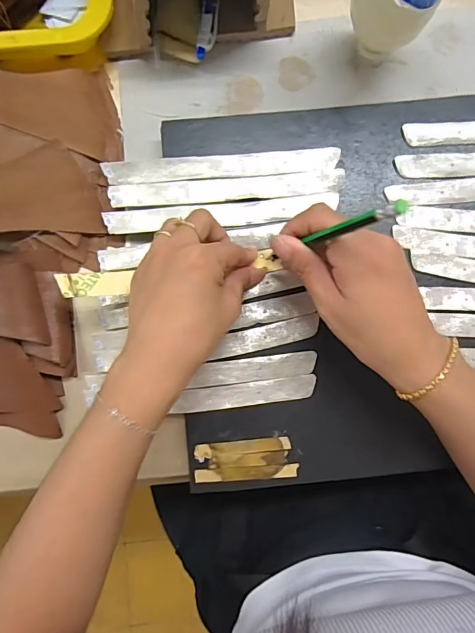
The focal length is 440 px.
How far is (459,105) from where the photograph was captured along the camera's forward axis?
35.6 cm

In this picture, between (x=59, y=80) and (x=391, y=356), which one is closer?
(x=391, y=356)

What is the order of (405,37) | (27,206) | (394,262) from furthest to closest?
(27,206) → (405,37) → (394,262)

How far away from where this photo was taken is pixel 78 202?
0.373m

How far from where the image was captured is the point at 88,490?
27.5 cm

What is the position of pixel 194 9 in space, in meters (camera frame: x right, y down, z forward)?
(-0.036, -0.262, 0.379)

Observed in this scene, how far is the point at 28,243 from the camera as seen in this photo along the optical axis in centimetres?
37.4

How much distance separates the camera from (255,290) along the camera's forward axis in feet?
1.166

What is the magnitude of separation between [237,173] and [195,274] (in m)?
0.126

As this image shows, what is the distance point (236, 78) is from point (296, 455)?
0.327 meters

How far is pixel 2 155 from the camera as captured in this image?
34.7 centimetres

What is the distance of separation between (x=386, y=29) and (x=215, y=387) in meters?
0.302

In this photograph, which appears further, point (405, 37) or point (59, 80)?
point (59, 80)

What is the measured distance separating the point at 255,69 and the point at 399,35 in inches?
4.83

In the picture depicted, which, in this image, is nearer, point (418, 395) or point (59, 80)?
point (418, 395)

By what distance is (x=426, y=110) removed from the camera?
0.357m

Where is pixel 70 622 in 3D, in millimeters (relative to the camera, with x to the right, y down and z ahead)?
(-106, 195, 283)

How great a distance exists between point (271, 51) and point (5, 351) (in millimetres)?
341

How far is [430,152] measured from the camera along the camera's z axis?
35.9 cm

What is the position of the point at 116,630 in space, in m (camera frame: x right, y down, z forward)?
(-0.292, 0.765, 1.077)

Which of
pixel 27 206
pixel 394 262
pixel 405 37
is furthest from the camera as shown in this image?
pixel 27 206

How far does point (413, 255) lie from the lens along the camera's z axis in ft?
1.154

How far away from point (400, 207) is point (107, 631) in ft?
4.092
